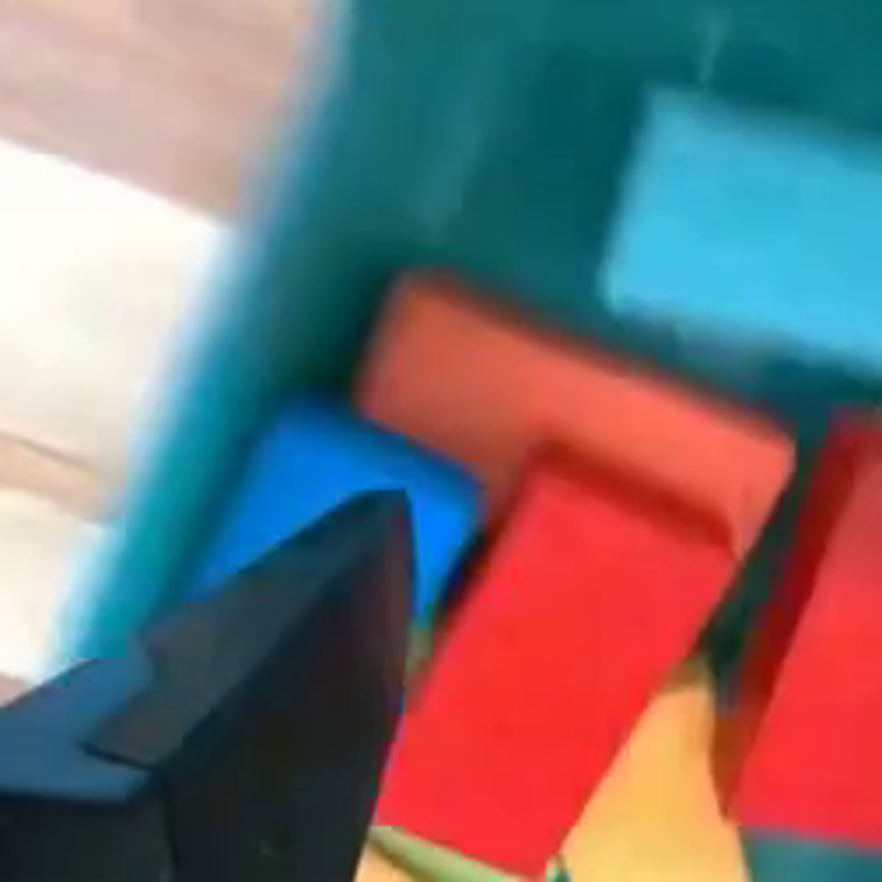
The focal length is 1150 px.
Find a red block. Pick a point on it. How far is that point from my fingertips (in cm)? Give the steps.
Where the fingertips would meet: pixel (709, 533), depth ≈ 10.9 cm
Red block: pixel (568, 631), depth ≈ 16.0 cm
Ahead = object depth - fingertip depth = 16.0 - 10.9 = 5.1 cm
Right of the fingertips ≈ -1.5 cm
Down from the fingertips ≈ 2.2 cm
Straight-line distance = sqrt(ahead^2 + right^2 + down^2) = sqrt(5.1^2 + (-1.5)^2 + 2.2^2) = 5.8 cm
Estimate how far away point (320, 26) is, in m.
0.159
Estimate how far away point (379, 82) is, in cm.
16.1
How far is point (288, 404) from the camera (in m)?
0.161
